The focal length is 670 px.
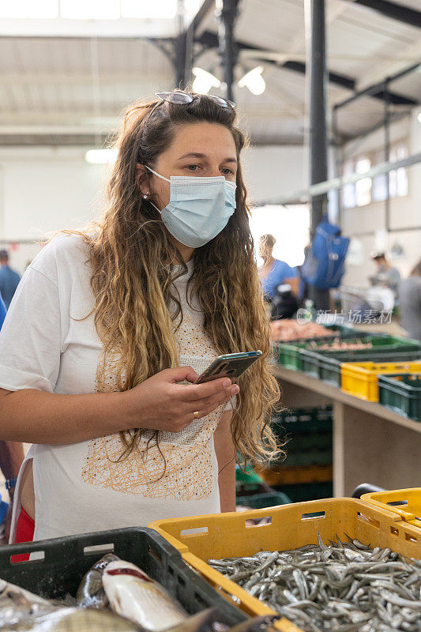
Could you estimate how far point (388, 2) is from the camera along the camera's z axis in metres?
10.3

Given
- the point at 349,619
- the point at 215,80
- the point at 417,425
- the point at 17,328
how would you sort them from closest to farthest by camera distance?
the point at 349,619 < the point at 17,328 < the point at 417,425 < the point at 215,80

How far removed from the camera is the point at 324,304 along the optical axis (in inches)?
258

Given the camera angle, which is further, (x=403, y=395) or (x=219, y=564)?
(x=403, y=395)

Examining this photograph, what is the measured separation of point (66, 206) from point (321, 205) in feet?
37.1

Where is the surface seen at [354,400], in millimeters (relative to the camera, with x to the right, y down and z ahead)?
(729, 427, 3385)

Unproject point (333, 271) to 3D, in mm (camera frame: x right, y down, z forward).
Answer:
(1115, -404, 6043)

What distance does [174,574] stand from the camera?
1.05 meters

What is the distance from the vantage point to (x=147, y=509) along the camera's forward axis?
1505mm

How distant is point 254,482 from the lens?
12.6 ft

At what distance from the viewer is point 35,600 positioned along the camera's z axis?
39.6 inches

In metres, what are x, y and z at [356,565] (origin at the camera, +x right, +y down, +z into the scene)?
(0.26, 0.44, 1.18)

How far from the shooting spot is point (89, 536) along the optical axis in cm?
116

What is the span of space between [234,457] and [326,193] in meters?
5.19

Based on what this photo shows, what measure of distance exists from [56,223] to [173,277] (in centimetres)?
1551

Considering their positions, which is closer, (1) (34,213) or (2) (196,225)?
(2) (196,225)

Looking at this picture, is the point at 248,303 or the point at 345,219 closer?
the point at 248,303

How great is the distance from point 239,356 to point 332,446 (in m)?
3.40

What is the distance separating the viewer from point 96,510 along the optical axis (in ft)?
4.86

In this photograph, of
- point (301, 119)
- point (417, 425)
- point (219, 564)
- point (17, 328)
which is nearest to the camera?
point (219, 564)

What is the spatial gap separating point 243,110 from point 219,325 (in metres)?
14.0

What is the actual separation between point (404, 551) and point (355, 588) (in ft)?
0.59

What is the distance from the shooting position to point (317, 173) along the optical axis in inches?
273
